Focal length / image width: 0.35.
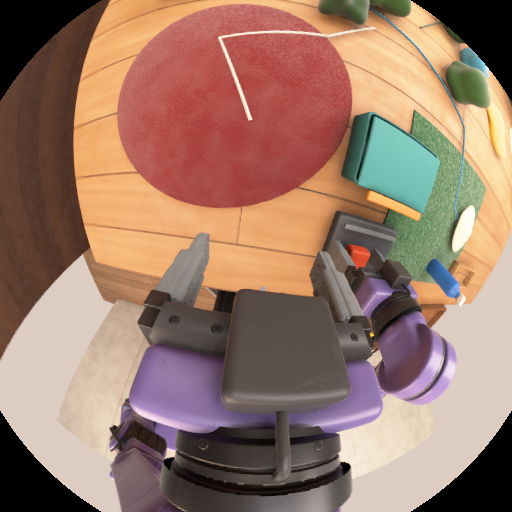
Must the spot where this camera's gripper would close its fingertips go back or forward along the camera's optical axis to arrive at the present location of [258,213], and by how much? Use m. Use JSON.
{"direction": "forward", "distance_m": 0.131}

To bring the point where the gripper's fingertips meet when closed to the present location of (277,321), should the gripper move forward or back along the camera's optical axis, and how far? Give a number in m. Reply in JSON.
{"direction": "back", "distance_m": 0.112}

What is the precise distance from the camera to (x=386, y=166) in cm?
17.7

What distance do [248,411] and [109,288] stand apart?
227.7cm

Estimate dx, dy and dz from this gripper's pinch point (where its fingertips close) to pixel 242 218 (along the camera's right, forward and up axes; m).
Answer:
(-0.029, 0.137, 0.062)

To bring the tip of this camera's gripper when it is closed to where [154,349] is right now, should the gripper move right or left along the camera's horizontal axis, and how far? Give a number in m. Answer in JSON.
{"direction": "left", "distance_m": 0.042}

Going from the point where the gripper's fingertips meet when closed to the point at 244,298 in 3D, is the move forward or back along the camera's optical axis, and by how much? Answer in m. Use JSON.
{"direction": "back", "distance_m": 0.106}

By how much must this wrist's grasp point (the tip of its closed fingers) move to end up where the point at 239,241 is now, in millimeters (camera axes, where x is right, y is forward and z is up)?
(-35, 162, 25)

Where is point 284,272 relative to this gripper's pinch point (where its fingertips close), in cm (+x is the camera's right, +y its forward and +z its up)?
(5.1, 19.6, -3.3)

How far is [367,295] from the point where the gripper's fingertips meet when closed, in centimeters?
13.2

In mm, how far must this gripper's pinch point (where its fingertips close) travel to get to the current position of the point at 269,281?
218

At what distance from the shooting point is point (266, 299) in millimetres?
53

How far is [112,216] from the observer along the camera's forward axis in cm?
29.4

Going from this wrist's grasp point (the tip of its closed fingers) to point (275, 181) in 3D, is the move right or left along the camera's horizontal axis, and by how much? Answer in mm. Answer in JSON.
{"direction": "right", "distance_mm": 23}

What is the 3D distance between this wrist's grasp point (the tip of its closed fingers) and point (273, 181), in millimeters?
148

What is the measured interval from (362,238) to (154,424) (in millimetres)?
675

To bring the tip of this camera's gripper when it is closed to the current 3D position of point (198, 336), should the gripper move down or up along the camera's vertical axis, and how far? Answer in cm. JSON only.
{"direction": "down", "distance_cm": 3.1}

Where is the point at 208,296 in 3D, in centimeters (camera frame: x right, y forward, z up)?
(-40.7, 148.1, -34.7)

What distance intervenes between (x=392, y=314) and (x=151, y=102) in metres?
0.436

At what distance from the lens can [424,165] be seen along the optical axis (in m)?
0.162
